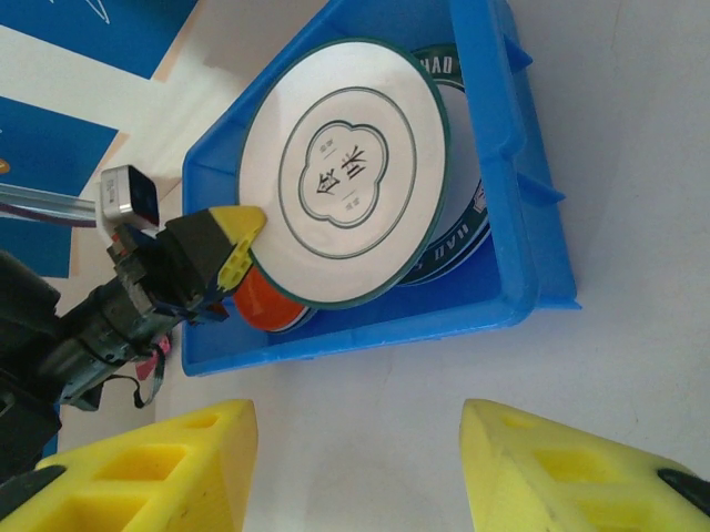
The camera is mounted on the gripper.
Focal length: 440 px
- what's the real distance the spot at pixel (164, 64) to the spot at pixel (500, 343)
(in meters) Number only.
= 0.474
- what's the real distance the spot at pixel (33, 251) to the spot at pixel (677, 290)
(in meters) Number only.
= 0.881
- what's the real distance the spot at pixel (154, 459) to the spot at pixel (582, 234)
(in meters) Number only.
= 0.255
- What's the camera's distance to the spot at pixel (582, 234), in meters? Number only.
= 0.256
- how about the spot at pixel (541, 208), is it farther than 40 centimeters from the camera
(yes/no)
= no
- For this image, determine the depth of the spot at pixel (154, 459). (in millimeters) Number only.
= 72
